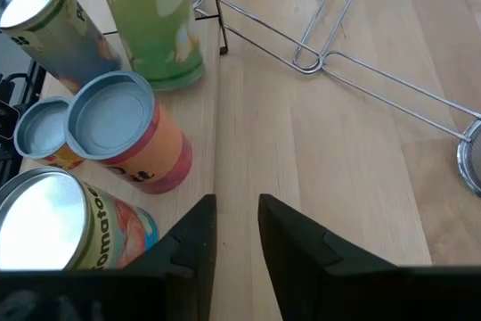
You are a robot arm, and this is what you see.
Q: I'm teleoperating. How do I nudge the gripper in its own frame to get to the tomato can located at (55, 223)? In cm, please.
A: 9.3 to the left; 2.7 down; 3.2 forward
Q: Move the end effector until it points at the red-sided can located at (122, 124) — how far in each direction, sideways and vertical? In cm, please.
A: 7.0 to the left; 1.3 up
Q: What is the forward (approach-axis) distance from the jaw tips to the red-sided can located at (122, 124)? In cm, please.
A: 8.4
